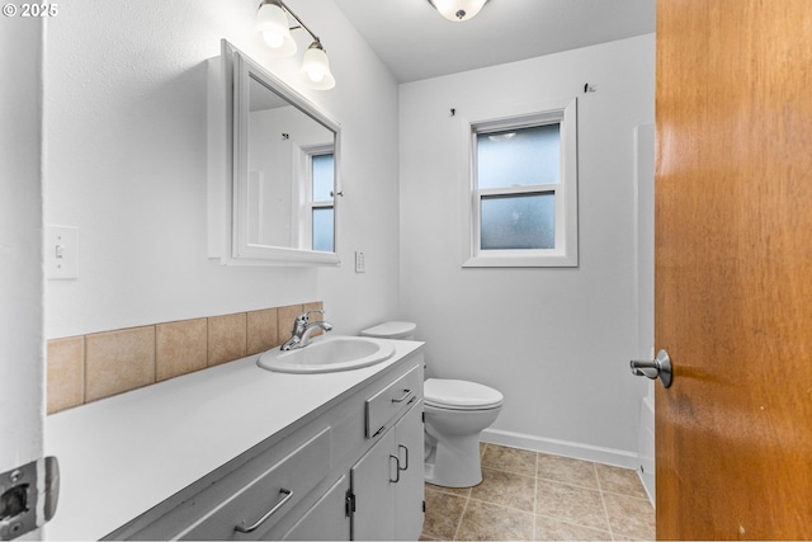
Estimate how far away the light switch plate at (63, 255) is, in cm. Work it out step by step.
Edge pixels: (62, 225), (61, 279)
True size ~ 11.7 cm
Size in the image = sqrt((62 - 61)**2 + (279 - 225)**2) = 54 px
Focal length ~ 350 px
Distance = focal length * true size / size in the image = 350 * 11.7 / 54 = 75.8 cm
